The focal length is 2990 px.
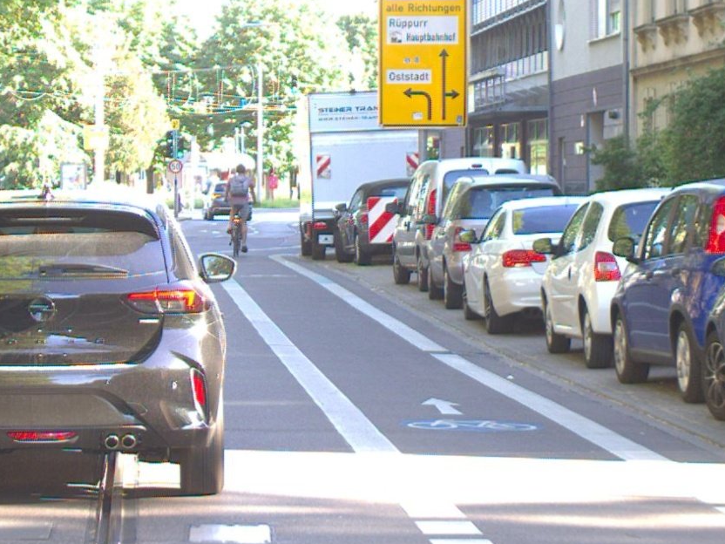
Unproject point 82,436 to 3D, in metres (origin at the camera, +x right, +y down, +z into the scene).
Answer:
(-1.23, 0.72, 13.07)

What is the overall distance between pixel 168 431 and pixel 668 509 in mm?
2391

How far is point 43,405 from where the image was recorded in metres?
13.1

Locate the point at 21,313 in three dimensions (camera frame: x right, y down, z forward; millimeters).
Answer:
(-1517, 184, 13221)

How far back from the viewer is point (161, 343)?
13208mm

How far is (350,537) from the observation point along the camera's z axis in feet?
41.4

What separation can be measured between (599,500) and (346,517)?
1.50 m

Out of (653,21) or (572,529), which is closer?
(572,529)

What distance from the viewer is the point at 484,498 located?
1421 cm

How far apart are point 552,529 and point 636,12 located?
54.7m

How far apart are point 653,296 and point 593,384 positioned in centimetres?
92

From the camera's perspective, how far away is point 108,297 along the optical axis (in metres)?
13.3

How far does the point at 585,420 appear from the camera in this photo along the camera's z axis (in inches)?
748

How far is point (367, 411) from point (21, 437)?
258 inches

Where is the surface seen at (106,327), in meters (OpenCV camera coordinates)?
(-1.13, 0.24, 13.20)

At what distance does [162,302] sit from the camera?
13.3 m

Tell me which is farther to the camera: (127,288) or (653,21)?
(653,21)

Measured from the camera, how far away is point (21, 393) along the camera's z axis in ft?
43.0

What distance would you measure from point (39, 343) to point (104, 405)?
0.40 m

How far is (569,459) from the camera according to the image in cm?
1642
